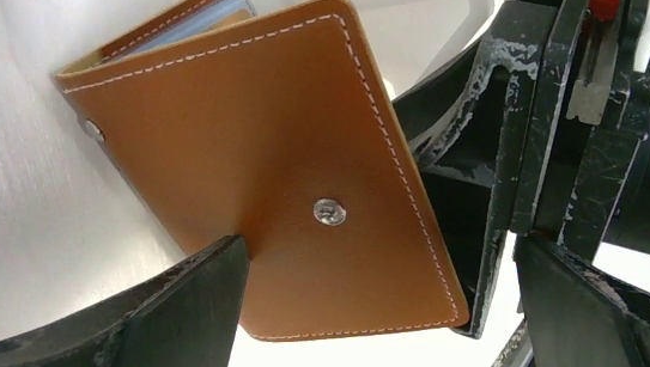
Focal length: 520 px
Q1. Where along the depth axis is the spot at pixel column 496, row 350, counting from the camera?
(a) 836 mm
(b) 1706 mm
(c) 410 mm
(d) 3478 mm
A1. (c)

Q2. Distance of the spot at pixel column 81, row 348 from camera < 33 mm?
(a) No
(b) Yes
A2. (a)

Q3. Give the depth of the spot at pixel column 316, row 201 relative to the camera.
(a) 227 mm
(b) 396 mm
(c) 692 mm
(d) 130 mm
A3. (d)

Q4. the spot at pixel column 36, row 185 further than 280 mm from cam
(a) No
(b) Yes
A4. (a)

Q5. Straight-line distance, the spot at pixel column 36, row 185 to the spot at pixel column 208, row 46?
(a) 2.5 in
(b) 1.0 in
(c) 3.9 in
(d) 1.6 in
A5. (a)

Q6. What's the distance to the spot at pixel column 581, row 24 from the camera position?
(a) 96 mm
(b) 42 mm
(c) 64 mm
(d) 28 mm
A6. (a)

